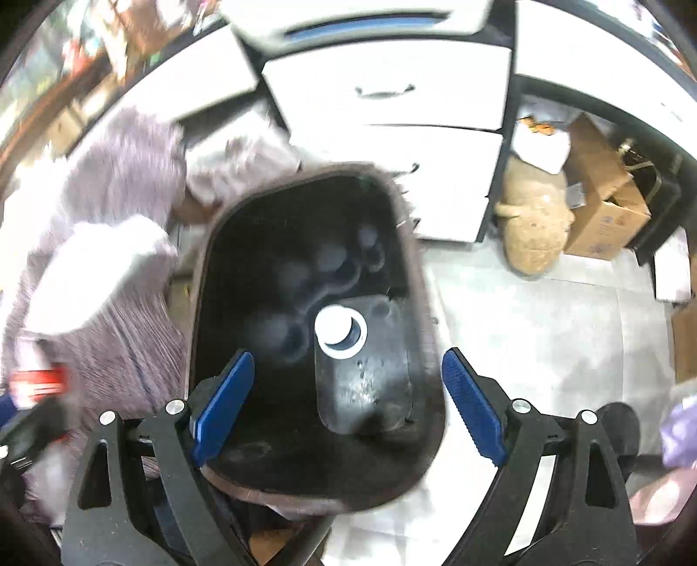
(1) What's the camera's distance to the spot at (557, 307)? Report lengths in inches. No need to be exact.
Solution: 24 in
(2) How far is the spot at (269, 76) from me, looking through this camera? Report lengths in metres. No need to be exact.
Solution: 0.38 m
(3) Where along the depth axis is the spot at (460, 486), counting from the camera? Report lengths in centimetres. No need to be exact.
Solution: 49 cm
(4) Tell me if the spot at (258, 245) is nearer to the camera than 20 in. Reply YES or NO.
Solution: YES
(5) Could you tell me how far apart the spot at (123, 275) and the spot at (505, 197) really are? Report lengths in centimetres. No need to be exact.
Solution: 76 cm
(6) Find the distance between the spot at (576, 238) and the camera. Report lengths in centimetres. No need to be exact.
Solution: 60 cm
